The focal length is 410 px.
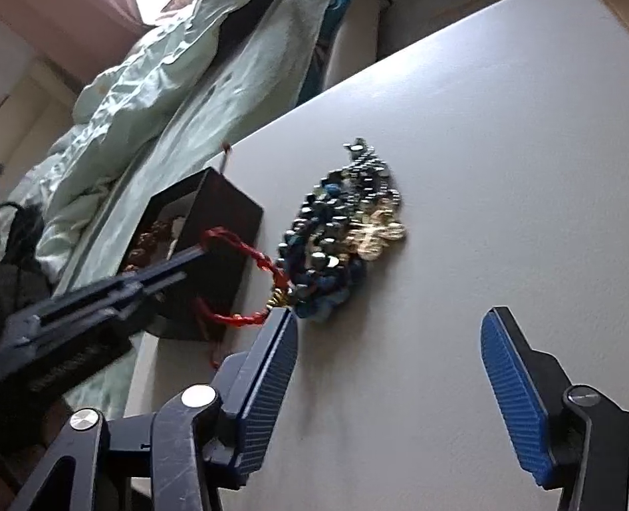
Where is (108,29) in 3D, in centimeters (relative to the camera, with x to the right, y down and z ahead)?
(-114.6, -112.5, 172.9)

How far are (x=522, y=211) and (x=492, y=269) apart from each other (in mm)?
31

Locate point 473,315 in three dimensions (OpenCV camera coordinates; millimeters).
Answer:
(65, 26, 160)

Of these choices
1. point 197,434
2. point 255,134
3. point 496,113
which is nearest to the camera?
point 197,434

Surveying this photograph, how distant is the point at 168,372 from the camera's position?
303 millimetres

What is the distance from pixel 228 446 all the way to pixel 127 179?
810 mm

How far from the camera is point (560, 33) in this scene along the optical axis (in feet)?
0.627

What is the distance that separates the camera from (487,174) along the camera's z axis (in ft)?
0.620

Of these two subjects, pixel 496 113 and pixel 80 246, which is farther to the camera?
pixel 80 246

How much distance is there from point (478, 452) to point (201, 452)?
0.105 meters

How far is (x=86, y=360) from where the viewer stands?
0.124 m

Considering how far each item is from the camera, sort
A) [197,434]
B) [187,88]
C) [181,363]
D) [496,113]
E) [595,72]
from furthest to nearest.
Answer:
1. [187,88]
2. [181,363]
3. [496,113]
4. [595,72]
5. [197,434]

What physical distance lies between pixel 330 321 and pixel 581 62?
201 mm

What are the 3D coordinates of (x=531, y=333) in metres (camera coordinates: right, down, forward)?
(0.080, 0.031, 0.137)

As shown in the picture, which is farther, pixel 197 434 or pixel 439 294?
pixel 439 294

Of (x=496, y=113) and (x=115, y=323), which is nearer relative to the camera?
(x=115, y=323)

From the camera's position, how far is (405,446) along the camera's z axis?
15.1 centimetres

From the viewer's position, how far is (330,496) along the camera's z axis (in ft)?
0.526

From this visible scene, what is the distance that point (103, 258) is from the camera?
59.9cm

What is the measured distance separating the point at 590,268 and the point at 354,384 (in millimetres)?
116

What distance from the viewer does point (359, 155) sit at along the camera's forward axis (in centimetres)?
25.7

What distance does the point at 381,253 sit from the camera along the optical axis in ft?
0.704

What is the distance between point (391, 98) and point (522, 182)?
14.3cm
